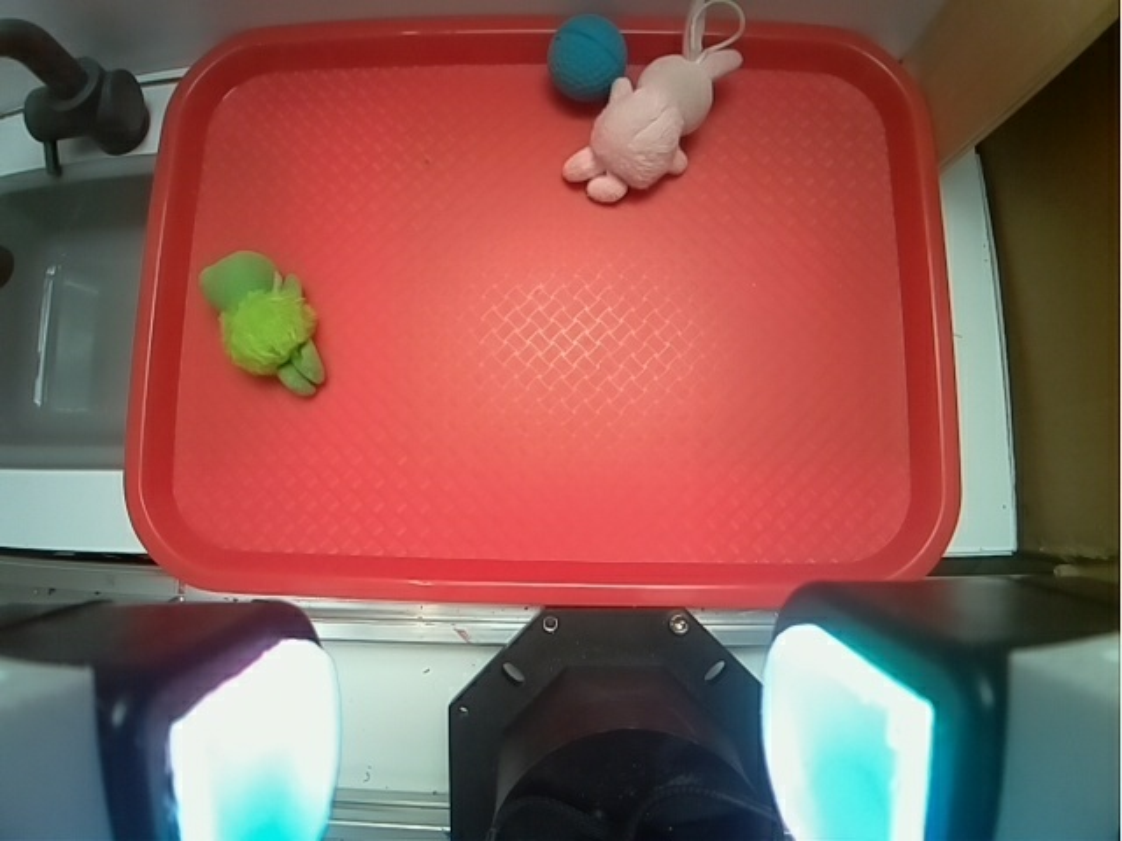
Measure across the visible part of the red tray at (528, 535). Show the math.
Actual span ≈ 43.1 cm
Edges: (139, 311), (949, 311)
Span in the image = 949 − 139 = 810 px
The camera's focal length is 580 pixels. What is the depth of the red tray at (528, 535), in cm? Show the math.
Distance from the camera = focal length × actual span / span in the image = 580 × 43.1 / 810 = 30.9 cm
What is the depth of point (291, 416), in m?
0.307
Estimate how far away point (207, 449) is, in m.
0.307
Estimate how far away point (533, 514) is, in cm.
29.8
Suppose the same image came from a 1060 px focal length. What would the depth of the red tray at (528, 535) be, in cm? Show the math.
Distance from the camera = focal length × actual span / span in the image = 1060 × 43.1 / 810 = 56.4 cm
